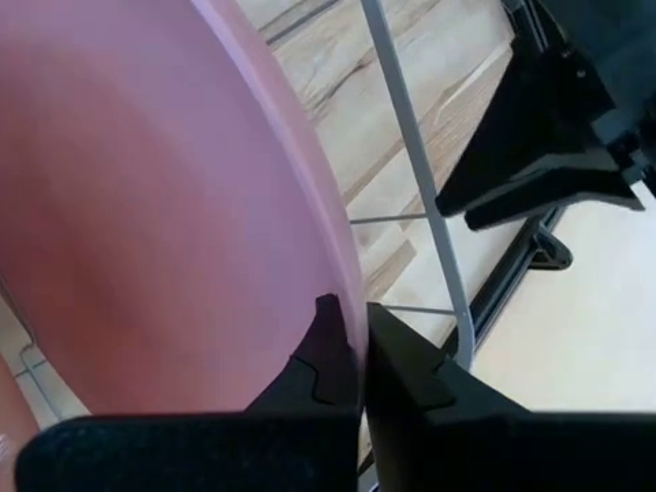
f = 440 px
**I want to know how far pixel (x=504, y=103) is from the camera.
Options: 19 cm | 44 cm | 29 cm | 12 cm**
19 cm

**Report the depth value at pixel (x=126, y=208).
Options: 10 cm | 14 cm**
14 cm

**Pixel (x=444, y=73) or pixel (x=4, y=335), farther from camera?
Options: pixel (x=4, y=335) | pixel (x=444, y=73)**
pixel (x=444, y=73)

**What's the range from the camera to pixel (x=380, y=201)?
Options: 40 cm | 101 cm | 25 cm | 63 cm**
40 cm

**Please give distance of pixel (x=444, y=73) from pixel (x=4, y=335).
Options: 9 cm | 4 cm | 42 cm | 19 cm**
42 cm

